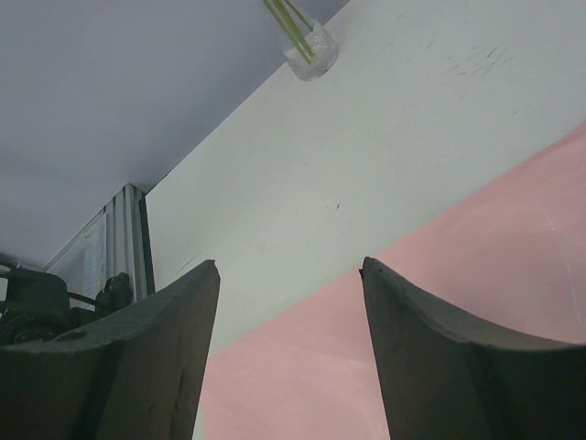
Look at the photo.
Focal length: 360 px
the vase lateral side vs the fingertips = Right
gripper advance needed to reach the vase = 389 millimetres
